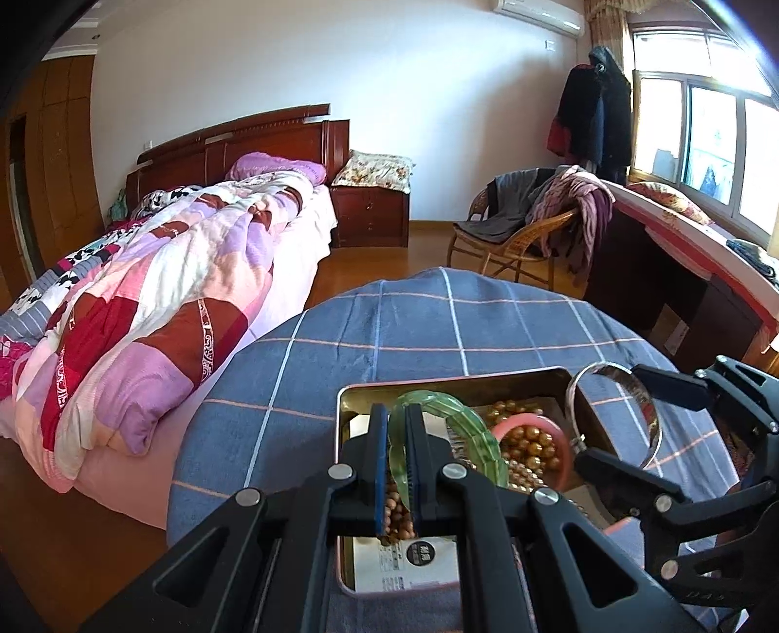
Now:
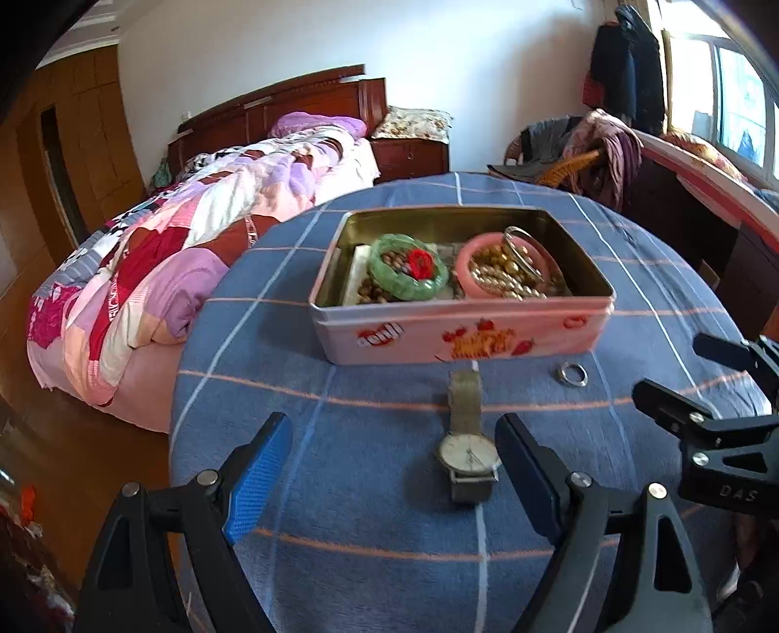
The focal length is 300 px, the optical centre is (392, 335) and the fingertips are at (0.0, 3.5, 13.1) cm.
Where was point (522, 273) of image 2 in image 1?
[544, 461]
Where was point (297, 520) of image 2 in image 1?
out of view
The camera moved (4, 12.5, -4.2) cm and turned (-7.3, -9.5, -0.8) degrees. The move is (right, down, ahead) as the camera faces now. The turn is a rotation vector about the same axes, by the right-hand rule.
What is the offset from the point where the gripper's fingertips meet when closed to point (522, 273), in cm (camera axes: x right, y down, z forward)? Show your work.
In image 1: (544, 461)
Lens distortion: too large to triangulate
Estimated depth: about 22.8 cm
Right of the camera: about 10.7 cm
Down from the camera: about -5.2 cm
Offset = (right, down, depth) - fingertips = (10.7, -5.2, 22.8) - (0.0, 3.5, 13.1) = (10.7, -8.7, 9.7) cm
Between the fingers? no
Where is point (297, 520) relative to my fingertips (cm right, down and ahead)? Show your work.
In image 1: out of view, so can't triangulate
Estimated depth: about 11.3 cm
Right of the camera: about -4.4 cm
Down from the camera: about 8.4 cm
Offset = (right, down, depth) - fingertips = (-4.4, 8.4, 11.3) - (0.0, 3.5, 13.1) = (-4.4, 4.9, -1.8) cm
Between the fingers? no
